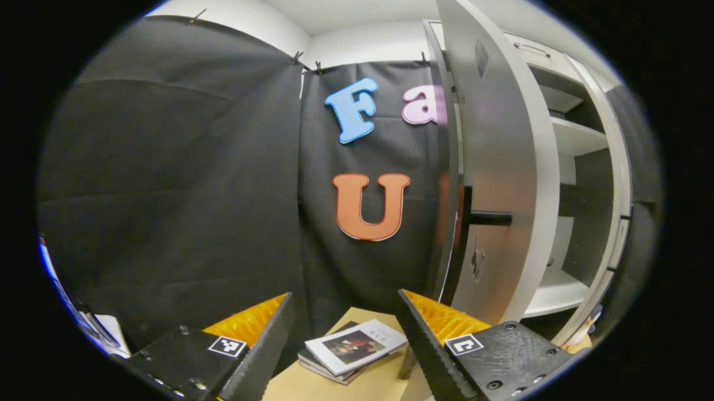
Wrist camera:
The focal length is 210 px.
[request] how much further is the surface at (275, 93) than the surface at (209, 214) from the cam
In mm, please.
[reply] ~186 millimeters.
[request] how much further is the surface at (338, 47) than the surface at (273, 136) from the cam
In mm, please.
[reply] ~157 millimeters.
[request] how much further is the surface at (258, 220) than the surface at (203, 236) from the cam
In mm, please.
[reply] ~184 millimeters.
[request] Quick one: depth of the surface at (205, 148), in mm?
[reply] ~514 millimeters.
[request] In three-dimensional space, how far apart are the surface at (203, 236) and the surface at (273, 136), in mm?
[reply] ~506 millimeters.
